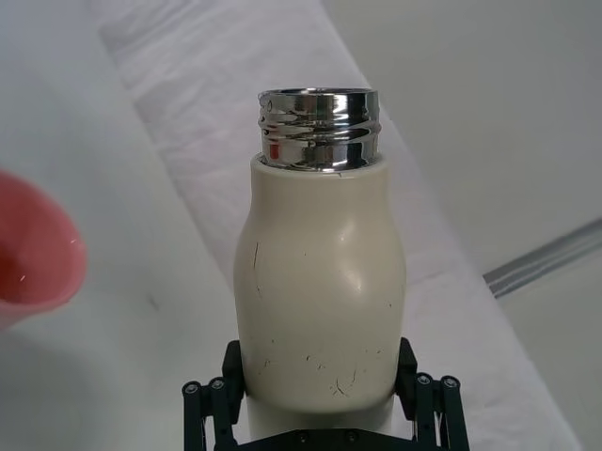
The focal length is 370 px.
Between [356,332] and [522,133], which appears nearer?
[356,332]

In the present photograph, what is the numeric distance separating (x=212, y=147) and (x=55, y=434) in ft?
1.46

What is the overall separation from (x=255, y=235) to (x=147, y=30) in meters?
0.61

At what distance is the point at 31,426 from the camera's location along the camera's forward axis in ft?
0.66

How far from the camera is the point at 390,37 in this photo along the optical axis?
0.75m

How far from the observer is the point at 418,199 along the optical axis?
20.51 inches

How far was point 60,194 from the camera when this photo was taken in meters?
0.31

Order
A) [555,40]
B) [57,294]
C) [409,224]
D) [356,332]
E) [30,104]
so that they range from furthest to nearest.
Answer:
1. [555,40]
2. [409,224]
3. [30,104]
4. [57,294]
5. [356,332]

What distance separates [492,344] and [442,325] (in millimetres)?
71

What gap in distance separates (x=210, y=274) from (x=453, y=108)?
1.884ft

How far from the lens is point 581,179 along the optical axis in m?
0.70

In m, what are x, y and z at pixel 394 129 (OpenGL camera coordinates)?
(0.131, 0.148, -0.534)

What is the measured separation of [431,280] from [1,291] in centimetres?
47.1

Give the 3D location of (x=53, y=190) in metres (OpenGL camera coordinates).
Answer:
(-0.207, 0.034, -0.303)

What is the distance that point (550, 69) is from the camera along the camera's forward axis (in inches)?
27.44

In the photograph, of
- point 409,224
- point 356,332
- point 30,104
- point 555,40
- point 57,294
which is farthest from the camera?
point 555,40

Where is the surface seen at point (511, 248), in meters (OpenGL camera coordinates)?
(0.406, -0.033, -0.722)

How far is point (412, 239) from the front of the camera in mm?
520

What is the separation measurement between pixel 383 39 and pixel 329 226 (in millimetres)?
757

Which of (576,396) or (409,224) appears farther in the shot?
(576,396)

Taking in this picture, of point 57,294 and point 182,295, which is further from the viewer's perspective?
point 182,295

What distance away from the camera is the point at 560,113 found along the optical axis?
0.70 meters

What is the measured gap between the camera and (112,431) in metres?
0.24
